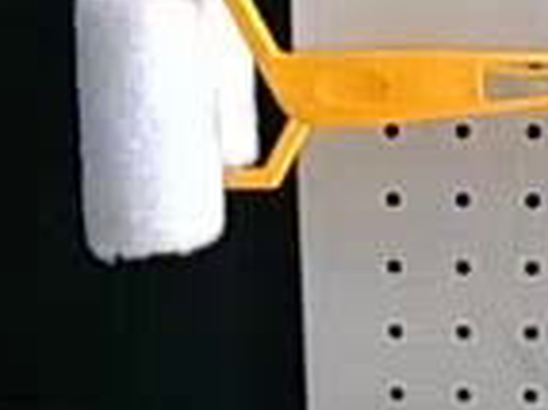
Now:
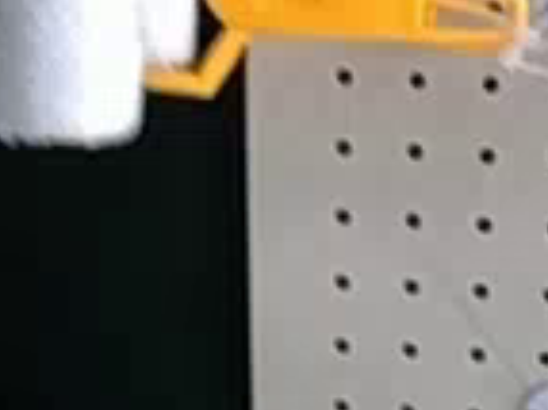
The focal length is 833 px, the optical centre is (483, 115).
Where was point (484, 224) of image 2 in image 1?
[532, 267]
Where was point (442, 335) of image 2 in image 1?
[495, 378]
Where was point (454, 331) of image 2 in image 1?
[506, 373]
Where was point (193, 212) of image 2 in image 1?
[244, 269]
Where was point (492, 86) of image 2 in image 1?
[535, 133]
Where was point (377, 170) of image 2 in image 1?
[426, 220]
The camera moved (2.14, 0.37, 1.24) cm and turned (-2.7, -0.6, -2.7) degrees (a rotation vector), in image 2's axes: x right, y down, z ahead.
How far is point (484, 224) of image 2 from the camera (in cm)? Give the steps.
In image 1: (532, 267)
Lens distortion: small
Without the rotation = (532, 267) rotated by (2.7, 0.6, 2.7) degrees = (534, 229)
Shift in x = 534 − 484 = 50 px
Pixels from centre = 534 − 483 = 51 px
Depth = (focal length × move right − pixels from centre × move ahead) / shift = (833 × 2.14 − 51 × 1.24) / 50 = (1782.62 − 63.24) / 50 = 1719.38 / 50 = 34.4 cm
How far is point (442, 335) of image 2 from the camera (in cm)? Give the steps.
In image 1: (495, 378)
Lens distortion: small
Without the rotation = (495, 378) rotated by (2.7, 0.6, 2.7) degrees = (492, 336)
Shift in x = 492 − 442 = 50 px
Pixels from centre = 492 − 483 = 9 px
Depth = (focal length × move right − pixels from centre × move ahead) / shift = (833 × 2.14 − 9 × 1.24) / 50 = (1782.62 − 11.16) / 50 = 1771.46 / 50 = 35.4 cm
